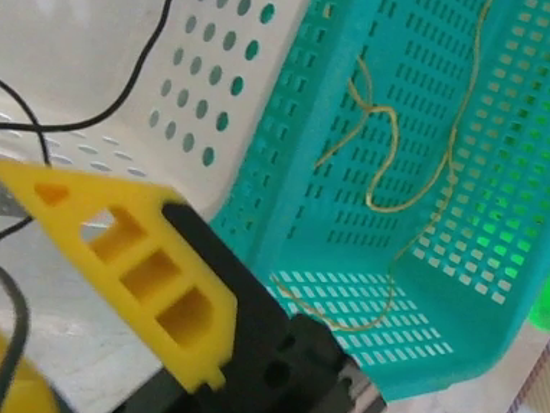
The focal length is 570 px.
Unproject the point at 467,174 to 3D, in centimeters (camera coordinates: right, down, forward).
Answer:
(14.3, -2.4, 41.0)

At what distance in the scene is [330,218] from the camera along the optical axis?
380 mm

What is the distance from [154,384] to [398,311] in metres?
0.263

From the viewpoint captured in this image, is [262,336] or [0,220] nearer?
[262,336]

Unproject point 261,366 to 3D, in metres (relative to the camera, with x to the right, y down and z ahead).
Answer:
(-0.003, 0.036, 0.128)

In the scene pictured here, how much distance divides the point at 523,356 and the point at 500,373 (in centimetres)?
4.7

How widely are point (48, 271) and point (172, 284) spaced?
7.46 inches

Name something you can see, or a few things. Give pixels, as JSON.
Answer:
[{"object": "thin yellowish cable", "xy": [452, 135]}]

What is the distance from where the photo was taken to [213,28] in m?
0.237

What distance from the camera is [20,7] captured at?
0.749 feet

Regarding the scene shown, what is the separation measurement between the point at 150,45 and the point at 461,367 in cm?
27.8

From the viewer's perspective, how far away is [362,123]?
0.357 m

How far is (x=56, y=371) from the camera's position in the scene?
31.7cm

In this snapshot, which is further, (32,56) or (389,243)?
(389,243)

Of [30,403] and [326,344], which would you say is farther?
[326,344]

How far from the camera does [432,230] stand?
42.4cm

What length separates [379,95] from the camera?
35.7 cm

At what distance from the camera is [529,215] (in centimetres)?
38.2
